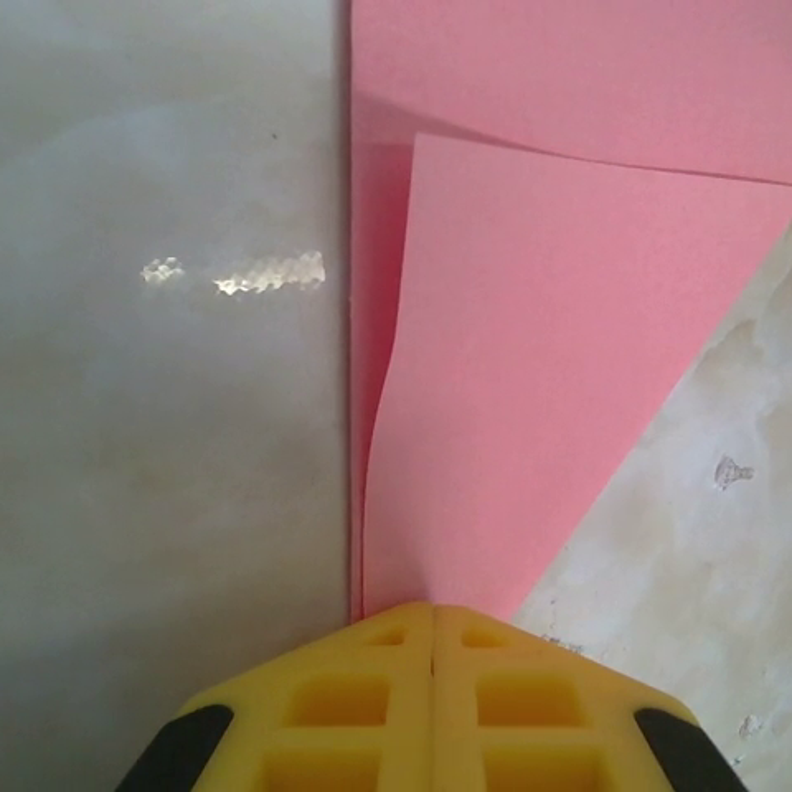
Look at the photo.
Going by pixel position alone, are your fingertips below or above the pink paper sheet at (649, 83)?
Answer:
below
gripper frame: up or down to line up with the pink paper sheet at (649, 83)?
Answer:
up
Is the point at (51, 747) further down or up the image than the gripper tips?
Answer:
down
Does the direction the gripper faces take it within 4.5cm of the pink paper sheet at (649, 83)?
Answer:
no
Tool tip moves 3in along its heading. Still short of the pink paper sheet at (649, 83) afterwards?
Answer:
no
